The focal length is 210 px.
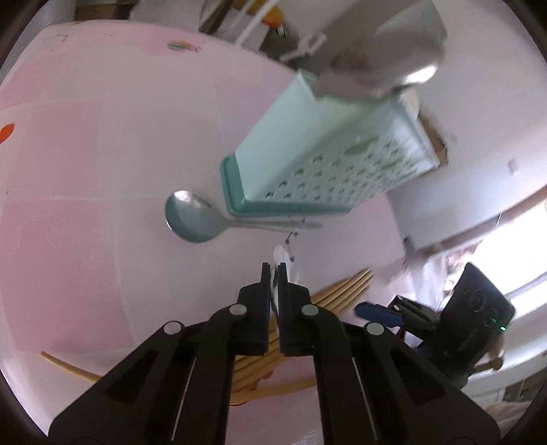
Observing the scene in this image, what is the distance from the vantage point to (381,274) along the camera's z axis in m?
0.288

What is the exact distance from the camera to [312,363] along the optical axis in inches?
6.10

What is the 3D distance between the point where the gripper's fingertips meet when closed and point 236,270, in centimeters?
3.5

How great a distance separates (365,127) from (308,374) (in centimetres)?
19.3

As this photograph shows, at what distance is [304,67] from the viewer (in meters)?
1.740

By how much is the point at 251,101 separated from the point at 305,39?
2.210m

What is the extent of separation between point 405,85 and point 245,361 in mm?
185

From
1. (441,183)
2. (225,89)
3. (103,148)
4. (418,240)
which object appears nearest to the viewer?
(103,148)

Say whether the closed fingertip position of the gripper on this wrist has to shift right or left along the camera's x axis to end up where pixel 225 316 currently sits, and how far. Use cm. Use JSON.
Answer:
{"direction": "left", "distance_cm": 1.9}

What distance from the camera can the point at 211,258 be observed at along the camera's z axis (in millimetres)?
142

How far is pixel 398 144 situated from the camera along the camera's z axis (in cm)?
11.2

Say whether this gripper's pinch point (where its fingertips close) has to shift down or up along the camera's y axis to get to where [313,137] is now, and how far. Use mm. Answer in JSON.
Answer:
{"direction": "up", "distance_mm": 76}

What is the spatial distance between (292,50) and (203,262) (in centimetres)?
223.9

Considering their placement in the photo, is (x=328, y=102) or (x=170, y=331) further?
(x=328, y=102)

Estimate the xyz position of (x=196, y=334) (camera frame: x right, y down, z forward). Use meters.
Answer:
(-0.030, 0.045, 0.067)

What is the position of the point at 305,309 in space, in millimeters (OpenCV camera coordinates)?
(12, 37, 79)

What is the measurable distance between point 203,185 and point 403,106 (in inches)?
5.83

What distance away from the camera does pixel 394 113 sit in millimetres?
80

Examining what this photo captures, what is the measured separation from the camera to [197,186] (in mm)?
157

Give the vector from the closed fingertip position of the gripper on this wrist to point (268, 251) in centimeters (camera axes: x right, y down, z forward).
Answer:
(-0.6, -0.6, 4.5)

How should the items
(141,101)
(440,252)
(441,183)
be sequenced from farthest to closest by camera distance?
(440,252) > (441,183) > (141,101)

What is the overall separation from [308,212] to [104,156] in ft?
0.629

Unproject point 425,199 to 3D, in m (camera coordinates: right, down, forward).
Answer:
(1.307, -0.159, 1.489)

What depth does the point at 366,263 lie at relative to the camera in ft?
0.885

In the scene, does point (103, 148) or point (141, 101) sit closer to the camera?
point (103, 148)

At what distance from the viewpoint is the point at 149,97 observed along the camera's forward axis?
0.152 m

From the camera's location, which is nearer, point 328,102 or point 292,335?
point 292,335
